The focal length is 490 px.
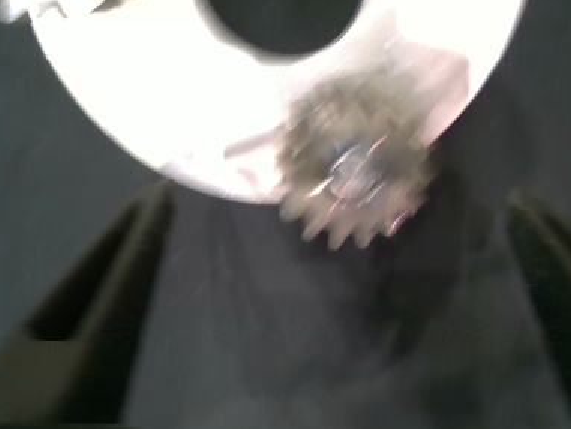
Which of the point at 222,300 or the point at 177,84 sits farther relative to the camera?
the point at 222,300

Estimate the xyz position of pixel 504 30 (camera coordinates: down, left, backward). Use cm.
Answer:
(-5.5, -6.5, -14.2)

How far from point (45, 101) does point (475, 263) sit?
15.7 cm

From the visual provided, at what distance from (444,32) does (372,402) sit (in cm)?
15.1

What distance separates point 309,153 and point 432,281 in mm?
94

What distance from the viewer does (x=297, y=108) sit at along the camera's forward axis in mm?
150

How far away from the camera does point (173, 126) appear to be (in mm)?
151

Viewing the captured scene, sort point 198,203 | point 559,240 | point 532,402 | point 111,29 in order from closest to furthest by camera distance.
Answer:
point 559,240 → point 111,29 → point 198,203 → point 532,402

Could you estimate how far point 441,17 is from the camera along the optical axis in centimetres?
14.1

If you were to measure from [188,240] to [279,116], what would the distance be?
0.184ft

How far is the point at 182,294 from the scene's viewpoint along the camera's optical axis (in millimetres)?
183

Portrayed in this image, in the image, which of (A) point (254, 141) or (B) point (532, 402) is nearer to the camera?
(A) point (254, 141)

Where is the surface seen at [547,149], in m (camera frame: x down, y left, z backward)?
(-0.022, -0.089, -0.162)

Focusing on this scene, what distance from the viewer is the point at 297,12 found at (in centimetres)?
14.1

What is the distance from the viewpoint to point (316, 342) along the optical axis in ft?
0.637

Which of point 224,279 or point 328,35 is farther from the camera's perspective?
point 224,279

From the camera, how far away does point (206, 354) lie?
0.640ft

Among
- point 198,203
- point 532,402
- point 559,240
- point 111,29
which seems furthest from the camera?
point 532,402

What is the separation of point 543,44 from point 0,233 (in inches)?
7.45

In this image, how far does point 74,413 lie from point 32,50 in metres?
0.116

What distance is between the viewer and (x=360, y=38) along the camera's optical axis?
0.143 m

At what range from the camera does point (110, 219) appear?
169mm

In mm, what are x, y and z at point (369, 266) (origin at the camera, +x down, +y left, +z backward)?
(19, -31, -180)
